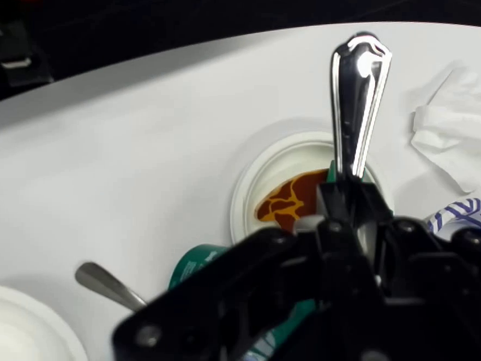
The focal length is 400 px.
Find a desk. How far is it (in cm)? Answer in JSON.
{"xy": [138, 149], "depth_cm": 33.0}
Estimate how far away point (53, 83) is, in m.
0.31
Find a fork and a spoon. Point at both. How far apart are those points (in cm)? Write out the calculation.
Fork: at (361, 97), depth ~ 15.7 cm
Spoon: at (109, 286), depth ~ 31.6 cm
Difference in the image plane ~ 20.4 cm
Depth difference = 31.6 - 15.7 = 15.9 cm
Distance = sqrt(difference in the image plane**2 + depth difference**2) = sqrt(20.4**2 + 15.9**2) = 25.9 cm
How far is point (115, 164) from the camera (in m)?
0.32
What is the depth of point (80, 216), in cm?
31.6
